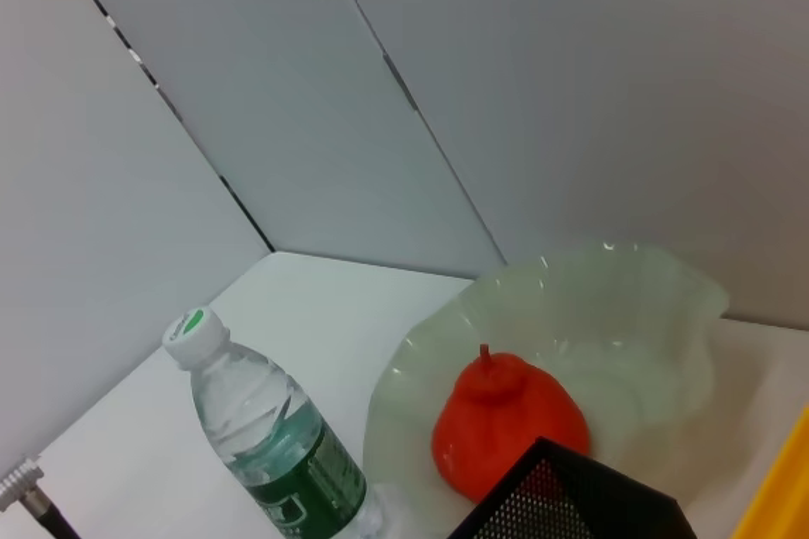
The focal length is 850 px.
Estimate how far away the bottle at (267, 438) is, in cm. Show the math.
Real span ≈ 5.9 cm
Edges: (227, 468), (314, 405)
Span in pixels = √((314 - 227)² + (468 - 405)²) = 107 px
Distance = focal length · real span / span in pixels = 850 · 5.9 / 107 = 46.9 cm
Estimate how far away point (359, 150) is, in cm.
70.7
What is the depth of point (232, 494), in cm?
63.3
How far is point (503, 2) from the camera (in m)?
0.485
